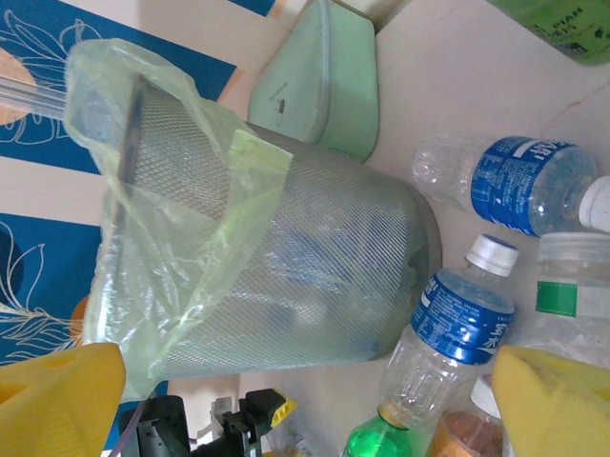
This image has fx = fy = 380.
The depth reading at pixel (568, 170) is 0.224 m.
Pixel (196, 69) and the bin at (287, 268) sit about 0.528 m from each other.
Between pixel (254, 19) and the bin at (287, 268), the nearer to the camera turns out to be the bin at (287, 268).
